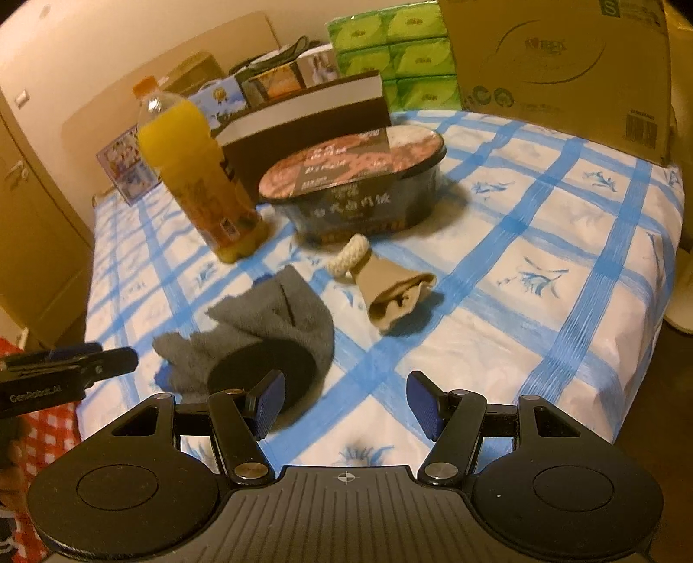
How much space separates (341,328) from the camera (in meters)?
0.29

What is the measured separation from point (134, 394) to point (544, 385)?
16.16 inches

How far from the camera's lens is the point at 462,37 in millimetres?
408

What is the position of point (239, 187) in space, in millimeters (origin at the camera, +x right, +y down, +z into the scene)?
(-139, -143, 385)

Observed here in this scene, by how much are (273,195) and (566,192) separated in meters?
0.34

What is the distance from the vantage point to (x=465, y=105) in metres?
0.53

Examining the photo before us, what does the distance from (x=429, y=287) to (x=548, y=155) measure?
1.008 feet

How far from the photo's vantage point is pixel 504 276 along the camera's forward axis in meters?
0.27

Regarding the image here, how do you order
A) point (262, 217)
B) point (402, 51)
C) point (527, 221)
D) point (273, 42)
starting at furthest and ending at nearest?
point (273, 42) > point (402, 51) > point (262, 217) > point (527, 221)

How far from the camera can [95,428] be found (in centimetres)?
28.9

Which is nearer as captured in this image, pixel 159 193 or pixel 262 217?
pixel 262 217

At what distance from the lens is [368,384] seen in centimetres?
24.4

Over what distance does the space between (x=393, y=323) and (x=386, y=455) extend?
0.367 feet

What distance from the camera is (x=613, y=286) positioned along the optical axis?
0.22 meters

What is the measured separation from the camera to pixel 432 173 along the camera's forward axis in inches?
11.94

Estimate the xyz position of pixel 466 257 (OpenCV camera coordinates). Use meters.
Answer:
(0.115, -0.039, 0.297)

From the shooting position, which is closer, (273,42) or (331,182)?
(331,182)

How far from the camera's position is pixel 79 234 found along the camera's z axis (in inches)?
53.49

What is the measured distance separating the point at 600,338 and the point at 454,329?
126 millimetres

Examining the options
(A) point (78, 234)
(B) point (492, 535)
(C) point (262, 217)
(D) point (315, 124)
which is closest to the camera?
(B) point (492, 535)

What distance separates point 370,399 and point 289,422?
0.07 metres

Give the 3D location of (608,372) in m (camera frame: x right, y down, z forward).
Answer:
(0.194, 0.055, 0.177)

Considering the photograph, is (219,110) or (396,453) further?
(219,110)
